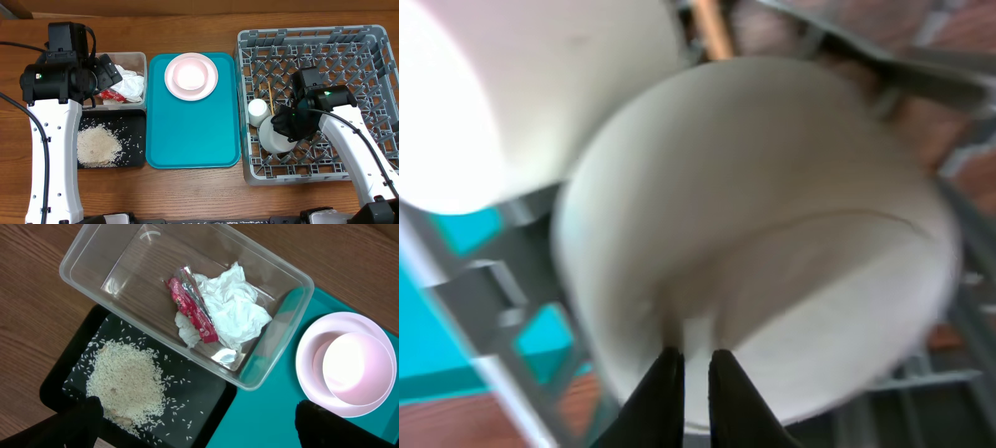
farther one between point (86, 234) and the black tray at (69, 378) ... the black tray at (69, 378)
farther one between point (302, 330) and point (191, 293) ... point (302, 330)
point (236, 388) range from camera ... 36.6 cm
the tissue at (234, 305) distance to camera ... 34.4 cm
the rice at (127, 382) observed depth ... 35.3 cm
